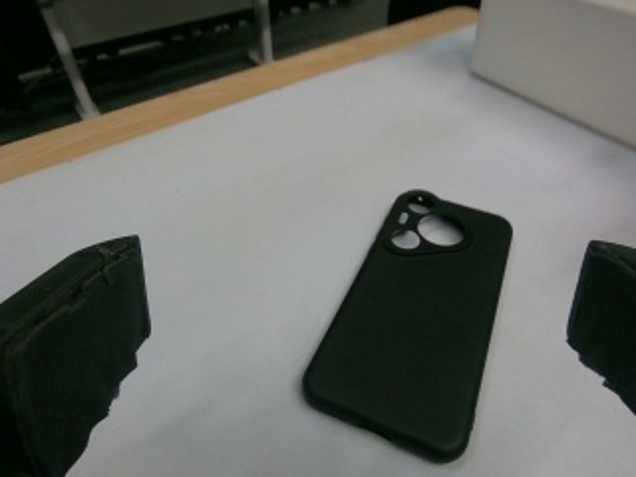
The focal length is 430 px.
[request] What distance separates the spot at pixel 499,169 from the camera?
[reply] 33.0 centimeters, roughly.
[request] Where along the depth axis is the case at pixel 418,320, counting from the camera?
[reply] It's 22.3 centimeters away.
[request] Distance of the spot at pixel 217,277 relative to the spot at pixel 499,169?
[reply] That's roughly 22.6 centimeters.
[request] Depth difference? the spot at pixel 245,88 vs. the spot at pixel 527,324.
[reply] 23.3 centimeters more distance.
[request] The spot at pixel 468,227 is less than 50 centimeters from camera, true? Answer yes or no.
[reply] yes
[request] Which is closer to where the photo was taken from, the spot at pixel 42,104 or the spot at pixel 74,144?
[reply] Going with the spot at pixel 74,144.
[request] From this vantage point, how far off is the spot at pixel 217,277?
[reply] Roughly 25.5 centimeters from the viewpoint.
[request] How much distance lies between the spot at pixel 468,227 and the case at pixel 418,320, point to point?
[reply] Around 7.9 centimeters, point to point.
